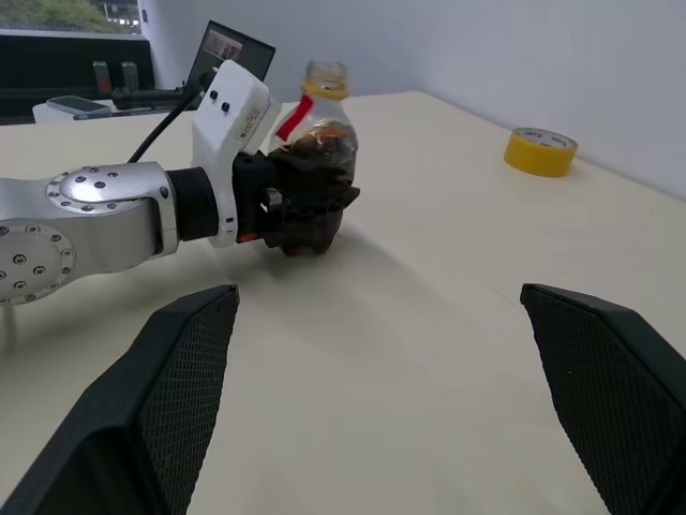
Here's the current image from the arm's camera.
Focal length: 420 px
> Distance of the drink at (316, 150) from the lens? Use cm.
Maybe 29.2 centimetres.
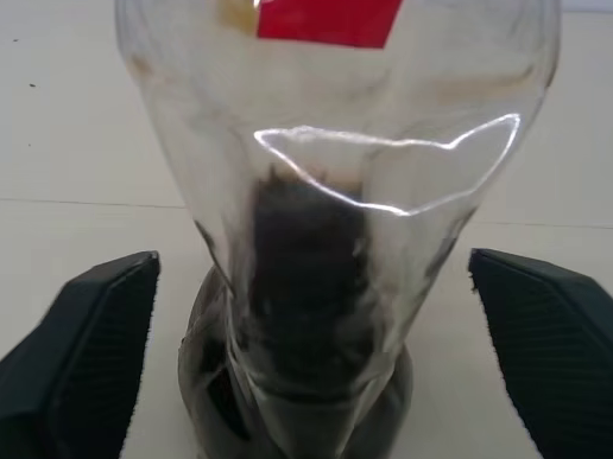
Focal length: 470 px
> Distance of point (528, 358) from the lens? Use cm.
Maybe 8.2 centimetres.
